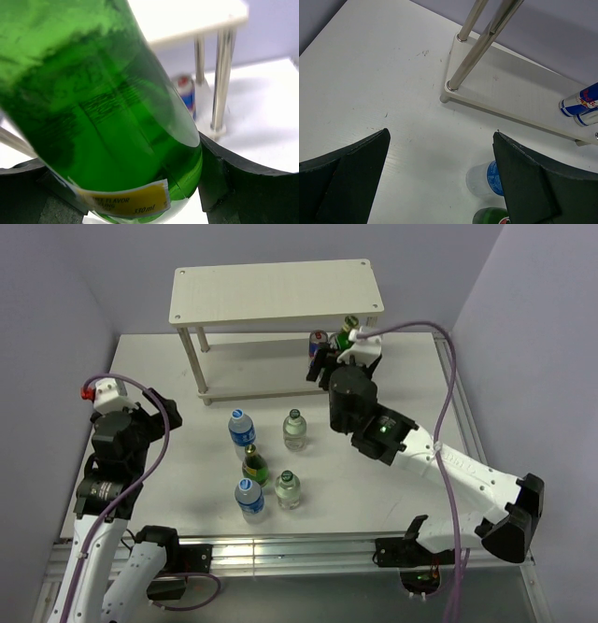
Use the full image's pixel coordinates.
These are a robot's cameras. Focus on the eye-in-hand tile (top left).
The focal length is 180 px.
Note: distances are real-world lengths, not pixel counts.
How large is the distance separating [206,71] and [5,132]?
58.7 centimetres

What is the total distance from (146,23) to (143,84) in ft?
0.701

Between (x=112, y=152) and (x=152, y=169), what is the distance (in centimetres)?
1.7

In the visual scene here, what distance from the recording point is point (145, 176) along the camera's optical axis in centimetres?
6.9

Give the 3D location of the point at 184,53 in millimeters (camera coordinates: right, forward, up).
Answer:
(97, 576, 181)

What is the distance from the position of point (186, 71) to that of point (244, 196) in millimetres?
605

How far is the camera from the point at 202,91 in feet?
1.716

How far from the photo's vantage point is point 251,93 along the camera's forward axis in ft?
1.846

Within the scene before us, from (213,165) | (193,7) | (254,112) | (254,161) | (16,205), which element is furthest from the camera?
(254,112)

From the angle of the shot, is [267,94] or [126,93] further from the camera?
[267,94]

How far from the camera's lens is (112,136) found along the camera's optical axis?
0.205 ft

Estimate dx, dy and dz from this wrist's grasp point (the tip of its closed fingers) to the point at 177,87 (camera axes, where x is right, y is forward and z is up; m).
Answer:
(0.055, 0.225, 0.065)

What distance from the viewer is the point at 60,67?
5.3 cm

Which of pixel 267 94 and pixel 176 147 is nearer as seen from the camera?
pixel 176 147

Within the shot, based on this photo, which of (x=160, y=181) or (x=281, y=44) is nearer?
(x=160, y=181)

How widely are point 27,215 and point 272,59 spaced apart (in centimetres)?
75.0

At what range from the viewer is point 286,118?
0.491 m

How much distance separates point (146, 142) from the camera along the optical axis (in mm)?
68

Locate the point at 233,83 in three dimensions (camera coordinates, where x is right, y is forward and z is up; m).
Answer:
(0.262, 0.600, 0.091)

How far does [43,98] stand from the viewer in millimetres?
54

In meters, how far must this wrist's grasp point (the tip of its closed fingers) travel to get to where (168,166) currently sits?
0.076

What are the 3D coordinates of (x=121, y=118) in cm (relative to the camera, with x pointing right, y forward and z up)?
(-1.1, 6.3, -0.2)

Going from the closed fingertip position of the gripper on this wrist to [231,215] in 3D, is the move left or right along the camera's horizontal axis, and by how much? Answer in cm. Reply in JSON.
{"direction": "right", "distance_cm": 3.7}

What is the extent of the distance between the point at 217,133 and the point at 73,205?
0.401 metres

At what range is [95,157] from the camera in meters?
0.063

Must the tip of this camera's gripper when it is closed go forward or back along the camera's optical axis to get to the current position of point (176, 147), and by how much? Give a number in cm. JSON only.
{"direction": "back", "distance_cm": 7.2}

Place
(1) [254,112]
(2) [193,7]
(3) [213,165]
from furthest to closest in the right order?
(1) [254,112] → (2) [193,7] → (3) [213,165]
